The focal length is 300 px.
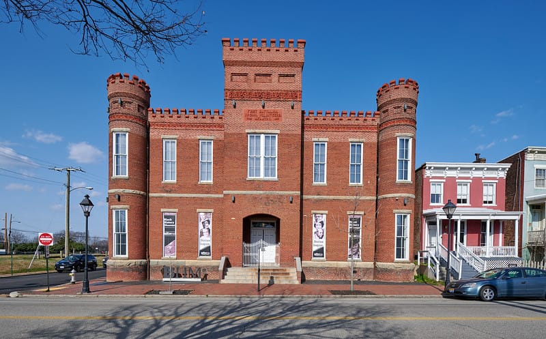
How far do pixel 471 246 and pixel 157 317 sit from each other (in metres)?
20.5

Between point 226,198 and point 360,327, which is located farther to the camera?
point 226,198

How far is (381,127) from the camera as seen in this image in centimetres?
1898

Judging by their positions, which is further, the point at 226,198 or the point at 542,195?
the point at 542,195

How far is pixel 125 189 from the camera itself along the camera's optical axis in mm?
17906

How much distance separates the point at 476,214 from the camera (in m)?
19.8

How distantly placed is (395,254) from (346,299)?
665 cm

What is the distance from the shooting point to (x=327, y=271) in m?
18.3

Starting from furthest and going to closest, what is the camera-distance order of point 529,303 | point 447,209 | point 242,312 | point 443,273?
point 443,273
point 447,209
point 529,303
point 242,312

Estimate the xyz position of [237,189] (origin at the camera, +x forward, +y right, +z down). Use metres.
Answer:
(17.97, -2.17, 1.20)

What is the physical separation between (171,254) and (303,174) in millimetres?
9719

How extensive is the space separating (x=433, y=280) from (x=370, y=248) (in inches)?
151

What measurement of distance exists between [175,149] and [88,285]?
887 cm

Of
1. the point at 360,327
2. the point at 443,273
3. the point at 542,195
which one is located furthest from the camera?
the point at 542,195

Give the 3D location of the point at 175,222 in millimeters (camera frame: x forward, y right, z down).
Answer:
(18828, -6161, 3372)

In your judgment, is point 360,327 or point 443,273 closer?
point 360,327

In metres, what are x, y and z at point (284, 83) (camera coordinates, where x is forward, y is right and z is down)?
(18.36, 0.70, -5.31)

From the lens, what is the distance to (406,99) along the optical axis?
18359 mm

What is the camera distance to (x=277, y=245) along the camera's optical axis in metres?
18.7

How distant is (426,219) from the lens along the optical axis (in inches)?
828

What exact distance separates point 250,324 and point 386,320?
417cm

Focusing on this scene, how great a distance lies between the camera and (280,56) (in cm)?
1822

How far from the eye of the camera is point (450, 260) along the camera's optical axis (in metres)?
18.2
